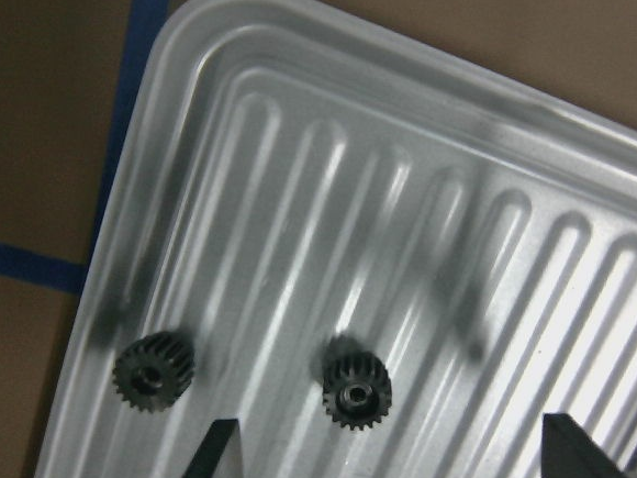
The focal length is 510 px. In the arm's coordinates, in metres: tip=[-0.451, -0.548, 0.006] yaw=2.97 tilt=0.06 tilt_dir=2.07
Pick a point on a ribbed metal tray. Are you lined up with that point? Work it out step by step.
Ribbed metal tray: at (327, 178)
Spot straight below the gripper: (383, 408)
Offset right in the image ≈ -0.017 m
Offset up in the image ≈ 0.078 m
Image right, in the arm's axes = (cos(yaw), sin(yaw)) = (cos(2.97), sin(2.97)) = (-0.985, 0.171)
Image up, in the arm's axes = (-sin(yaw), cos(yaw)) = (-0.171, -0.985)
Move = offset right × image right + offset up × image up = -0.017 × (-0.985, 0.171) + 0.078 × (-0.171, -0.985) = (0.003, -0.080) m
Target = tip + move = (-0.451, -0.548) + (0.003, -0.080) = (-0.448, -0.628) m
Distance to move = √(0.003² + (-0.080)²) = 0.080 m
Lined up (within 0.02 m)? 0.080 ≥ 0.02, so no
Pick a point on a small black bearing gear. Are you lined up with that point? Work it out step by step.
Small black bearing gear: at (154, 370)
Spot straight below the gripper: (383, 408)
Offset right in the image ≈ -0.071 m
Offset up in the image ≈ 0.022 m
Image right, in the arm's axes = (cos(yaw), sin(yaw)) = (cos(2.97), sin(2.97)) = (-0.985, 0.171)
Image up, in the arm's axes = (-sin(yaw), cos(yaw)) = (-0.171, -0.985)
Move = offset right × image right + offset up × image up = -0.071 × (-0.985, 0.171) + 0.022 × (-0.171, -0.985) = (0.066, -0.034) m
Target = tip + move = (-0.451, -0.548) + (0.066, -0.034) = (-0.385, -0.582) m
Distance to move = √(0.066² + (-0.034)²) = 0.074 m
Lined up (within 0.02 m)? 0.074 ≥ 0.02, so no
